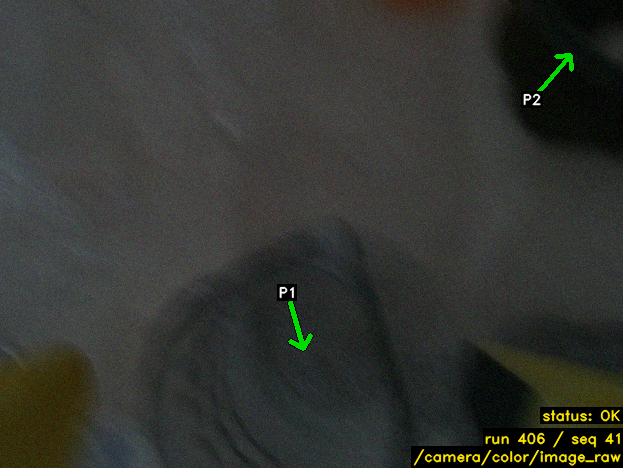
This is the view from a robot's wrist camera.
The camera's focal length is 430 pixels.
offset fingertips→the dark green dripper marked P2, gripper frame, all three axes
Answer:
right: 7.6 cm, up: 6.0 cm, forward: 4.8 cm
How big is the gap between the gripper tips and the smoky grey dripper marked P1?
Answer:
11.1 cm
